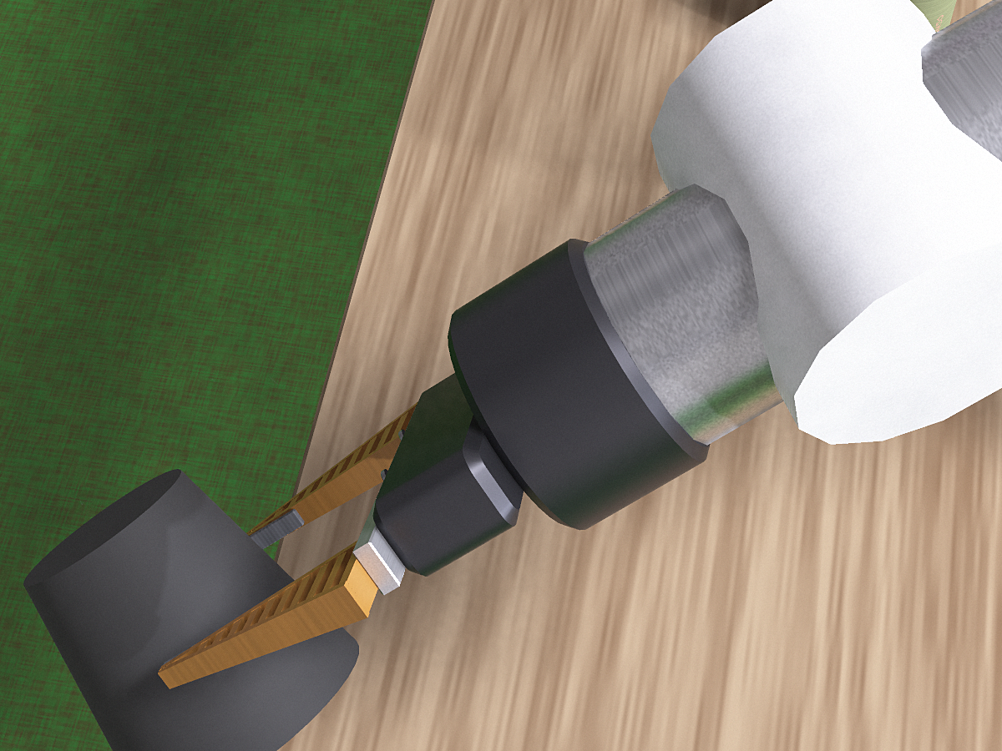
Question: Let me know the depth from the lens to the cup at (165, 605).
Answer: Around 51.7 cm

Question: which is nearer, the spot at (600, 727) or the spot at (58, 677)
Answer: The spot at (600, 727)

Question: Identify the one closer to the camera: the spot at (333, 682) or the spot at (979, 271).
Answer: The spot at (979, 271)

